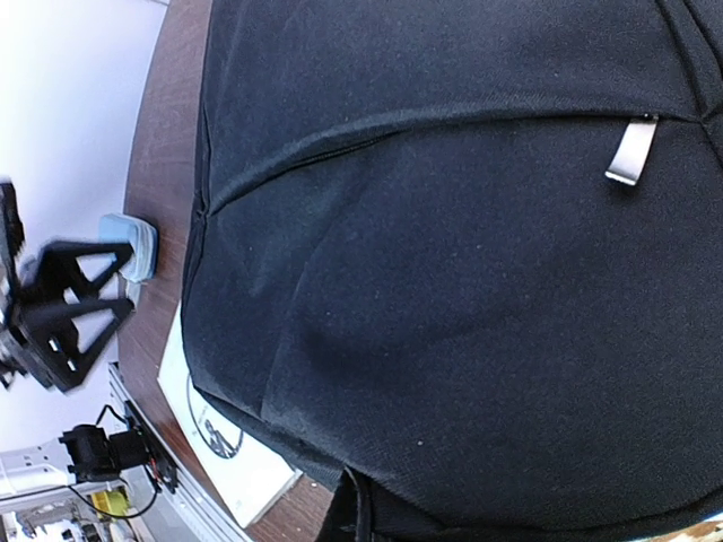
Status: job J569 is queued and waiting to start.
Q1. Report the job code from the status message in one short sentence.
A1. The job code is J569.

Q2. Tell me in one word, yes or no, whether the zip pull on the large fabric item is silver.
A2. Yes

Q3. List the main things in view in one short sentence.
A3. A black fabric bag, a light blue object, a white item with a round dark design, a brown surface and black robot parts are in view.

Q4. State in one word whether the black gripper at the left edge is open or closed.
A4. Open

Q5. Depth check: which is nearer the camera, the spot at pixel <505, 260> or the spot at pixel <170, 49>?
A5. the spot at pixel <505, 260>

